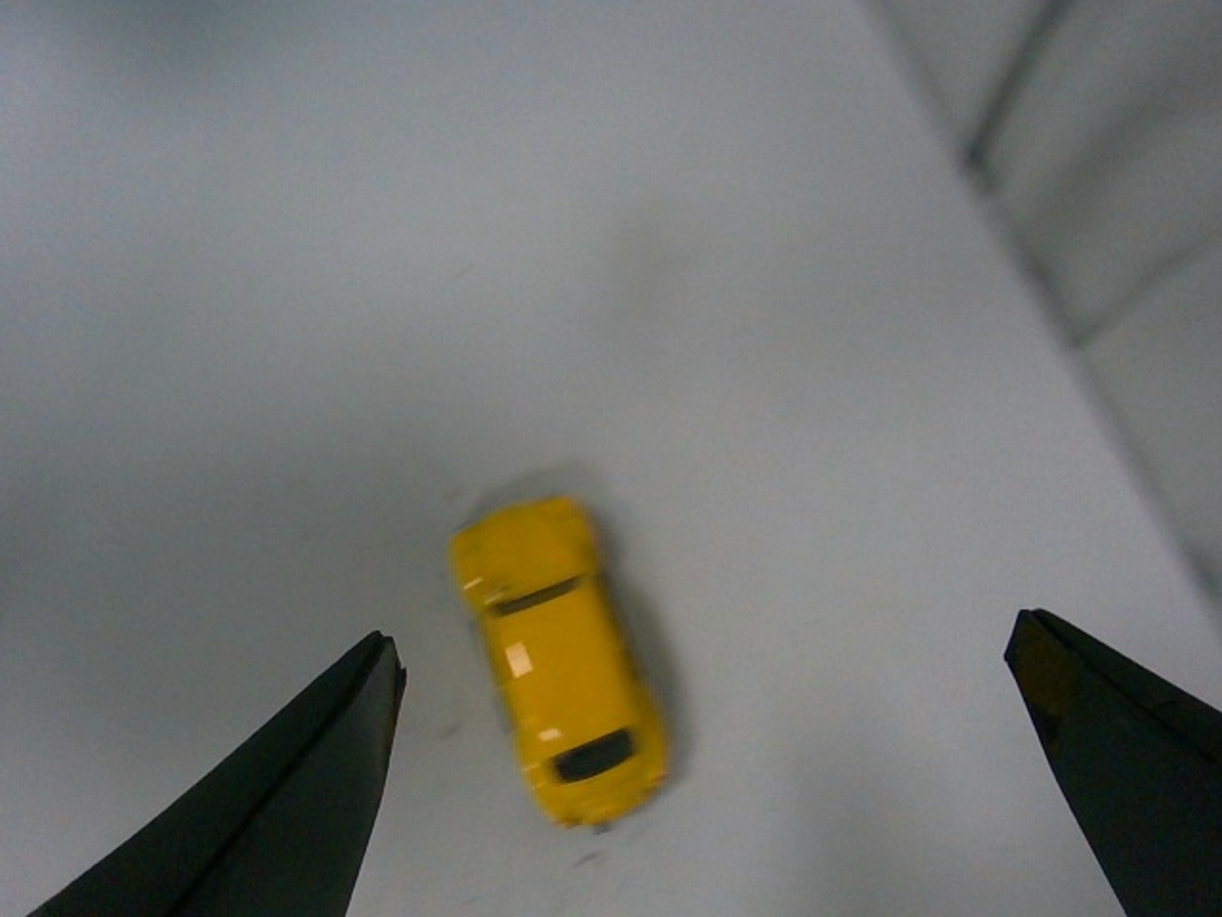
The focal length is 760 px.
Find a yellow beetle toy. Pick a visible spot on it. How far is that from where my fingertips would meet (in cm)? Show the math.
Where the fingertips would meet: pixel (671, 638), depth ≈ 10.0 cm
Yellow beetle toy: pixel (558, 660), depth ≈ 24.4 cm
Ahead = object depth − fingertip depth = 24.4 − 10.0 = 14.4 cm
Right of the fingertips ≈ -2.5 cm
Down from the fingertips ≈ 3.9 cm
Distance = √(ahead² + right² + down²) = √(14.4² + (-2.5)² + 3.9²) = 15.1 cm
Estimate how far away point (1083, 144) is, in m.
0.29
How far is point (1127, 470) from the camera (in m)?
0.29
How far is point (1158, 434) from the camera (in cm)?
28.3
